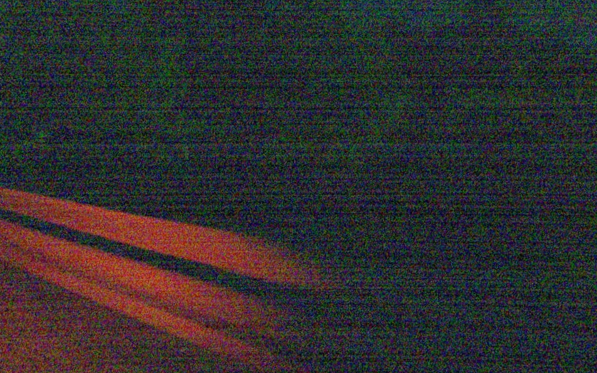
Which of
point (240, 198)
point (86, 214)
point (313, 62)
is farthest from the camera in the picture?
point (313, 62)

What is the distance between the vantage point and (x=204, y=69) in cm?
3036

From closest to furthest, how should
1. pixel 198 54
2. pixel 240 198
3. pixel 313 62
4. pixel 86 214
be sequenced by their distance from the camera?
pixel 86 214 < pixel 240 198 < pixel 198 54 < pixel 313 62

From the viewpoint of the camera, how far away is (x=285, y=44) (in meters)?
25.8

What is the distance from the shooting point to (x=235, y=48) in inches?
1093

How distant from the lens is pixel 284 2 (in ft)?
93.3

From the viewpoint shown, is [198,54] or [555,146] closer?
[555,146]

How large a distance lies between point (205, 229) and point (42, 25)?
7.83 metres

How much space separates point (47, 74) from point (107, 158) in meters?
3.08

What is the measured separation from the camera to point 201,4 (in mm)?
27441

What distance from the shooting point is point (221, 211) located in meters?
26.2

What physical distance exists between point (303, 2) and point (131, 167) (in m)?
12.8

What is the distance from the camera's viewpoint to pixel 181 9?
26746mm

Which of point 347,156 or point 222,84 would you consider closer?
point 222,84

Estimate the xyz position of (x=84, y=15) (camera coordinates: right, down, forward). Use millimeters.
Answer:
(-5754, -4470, 16908)

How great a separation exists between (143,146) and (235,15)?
9.50 metres

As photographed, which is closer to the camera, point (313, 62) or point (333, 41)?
point (333, 41)

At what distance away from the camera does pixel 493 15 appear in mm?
76362

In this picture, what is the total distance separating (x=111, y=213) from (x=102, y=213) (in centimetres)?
27

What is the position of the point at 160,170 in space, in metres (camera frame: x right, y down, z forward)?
(-8.31, -0.96, 38.69)

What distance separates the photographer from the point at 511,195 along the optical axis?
13619 mm

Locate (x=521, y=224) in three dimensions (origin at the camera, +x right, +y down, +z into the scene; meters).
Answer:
(4.97, 0.82, 13.81)

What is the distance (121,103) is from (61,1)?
3515 millimetres
